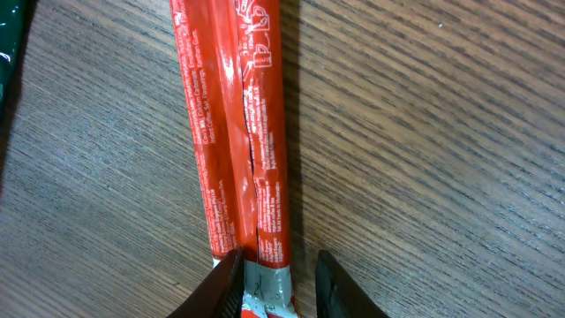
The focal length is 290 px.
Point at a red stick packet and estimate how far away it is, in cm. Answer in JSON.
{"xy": [226, 30], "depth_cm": 7.6}
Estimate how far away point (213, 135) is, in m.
0.082
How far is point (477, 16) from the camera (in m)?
0.069
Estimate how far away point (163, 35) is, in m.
0.087
